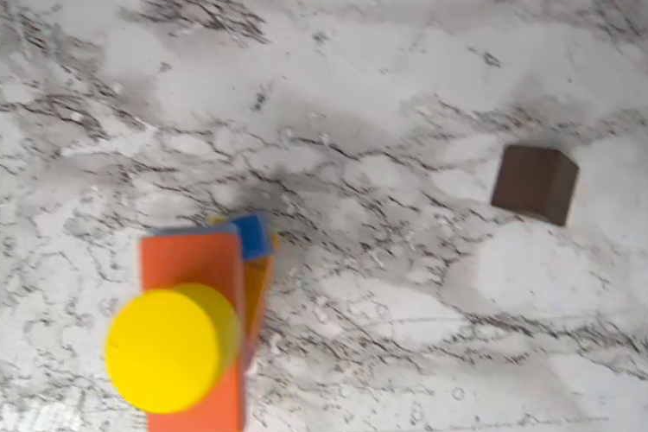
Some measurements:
The dark brown block @ x=532, y=185 has a width of 3.7 centimetres.
The distance separating the orange slab @ x=185, y=267 and the yellow cylinder @ x=169, y=349 is roughly 3.7 centimetres.
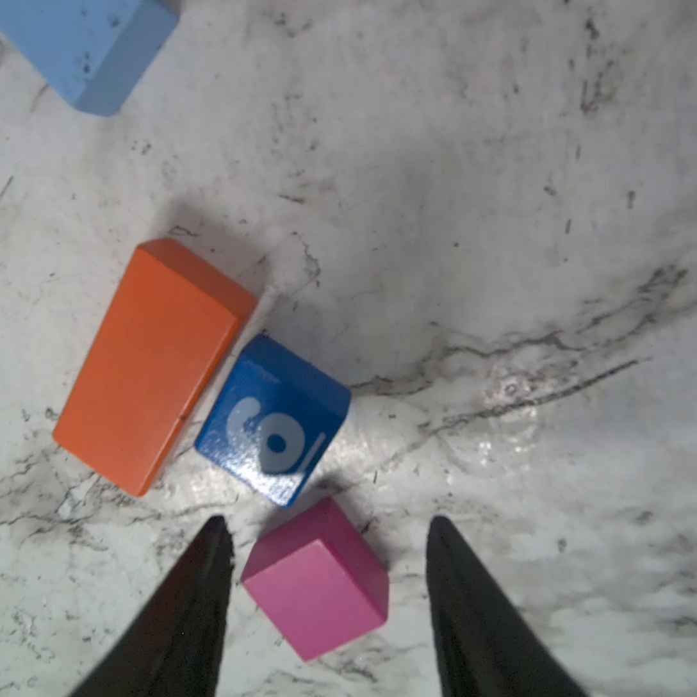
The magenta cube @ x=315, y=583 has a width of 3.3 centimetres.
The distance separating the orange brick @ x=148, y=368 and the magenta cube @ x=315, y=583 is roughly 7.0 centimetres.
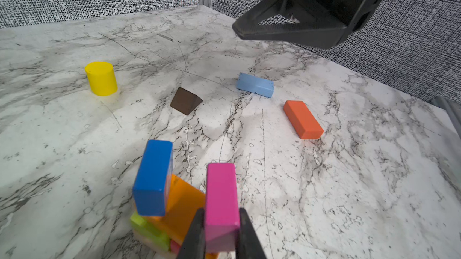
The brown wedge @ x=185, y=100 has a width of 3.3 centimetres.
The distance separating the green block @ x=148, y=229 and the brown wedge @ x=185, y=100 is roughly 15.0 centimetres.
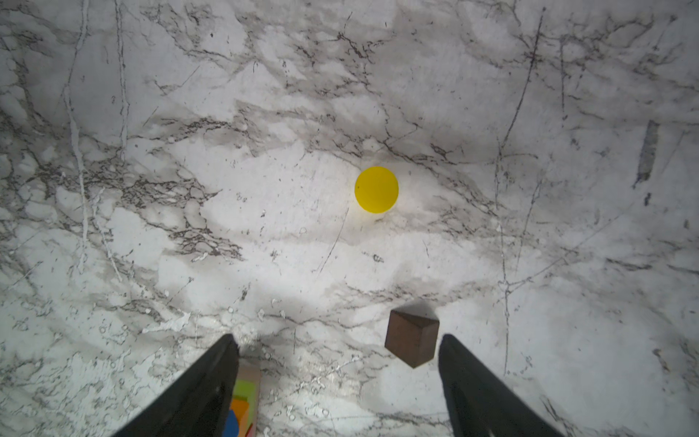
The yellow cylinder @ x=377, y=189 has a width of 3.0 centimetres.
The distance separating the yellow cylinder @ x=377, y=189 and the dark brown block @ x=412, y=339 is roughly 10.6 centimetres.
